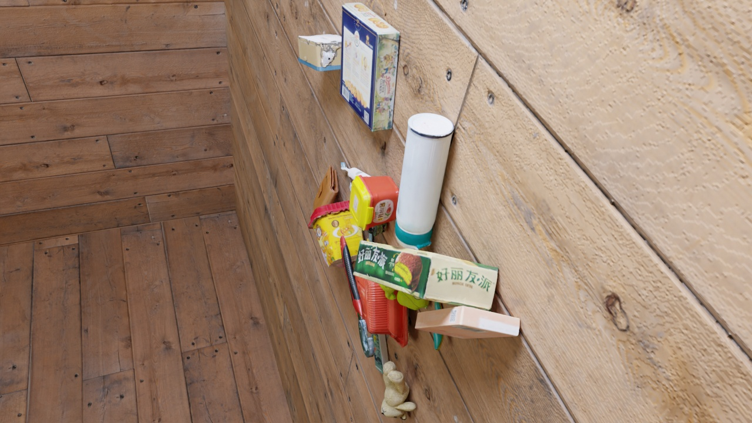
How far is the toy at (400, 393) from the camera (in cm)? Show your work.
Edge pixels: (392, 361), (389, 417)
Real span across the view ≈ 11.6 cm
Apparent span = √((392 - 389)² + (417 - 361)²) = 56 px
Focal length ≈ 540 px
Distance = focal length · real span / apparent span = 540 · 11.6 / 56 = 111.9 cm
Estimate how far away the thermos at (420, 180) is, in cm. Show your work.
Edge pixels: (432, 113), (412, 248)
Real span across the view ≈ 21.3 cm
Apparent span = √((432 - 412)² + (248 - 113)²) = 136 px
Distance = focal length · real span / apparent span = 540 · 21.3 / 136 = 84.6 cm
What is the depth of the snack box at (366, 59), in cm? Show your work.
Edge pixels: (371, 9), (368, 128)
Real span across the view ≈ 21.9 cm
Apparent span = √((371 - 368)² + (128 - 9)²) = 119 px
Distance = focal length · real span / apparent span = 540 · 21.9 / 119 = 99.4 cm
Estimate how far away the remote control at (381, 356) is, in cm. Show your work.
Edge pixels: (378, 334), (382, 373)
Real span across the view ≈ 8.9 cm
Apparent span = √((382 - 378)² + (373 - 334)²) = 39 px
Distance = focal length · real span / apparent span = 540 · 8.9 / 39 = 123.2 cm
